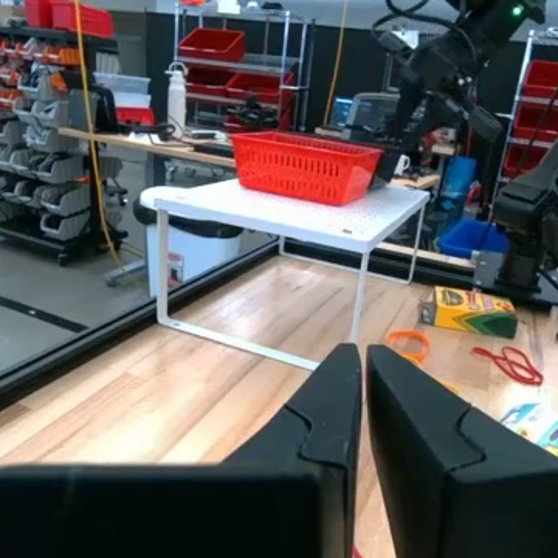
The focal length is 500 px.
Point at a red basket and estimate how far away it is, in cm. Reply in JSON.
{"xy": [292, 165], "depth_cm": 54.7}
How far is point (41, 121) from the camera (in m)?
2.504
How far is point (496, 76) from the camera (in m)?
3.614
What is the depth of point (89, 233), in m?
2.848
